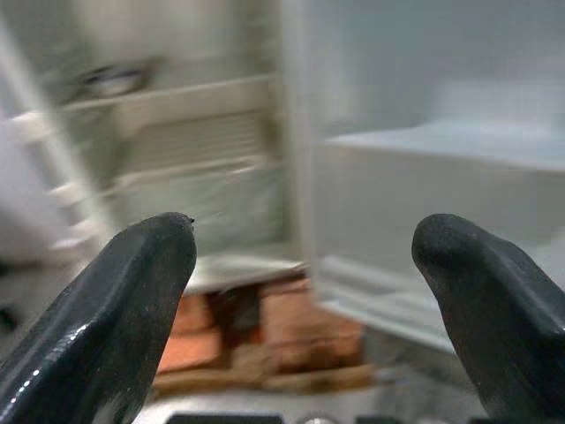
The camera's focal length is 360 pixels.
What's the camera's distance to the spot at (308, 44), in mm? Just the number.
409

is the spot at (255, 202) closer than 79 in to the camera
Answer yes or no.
yes

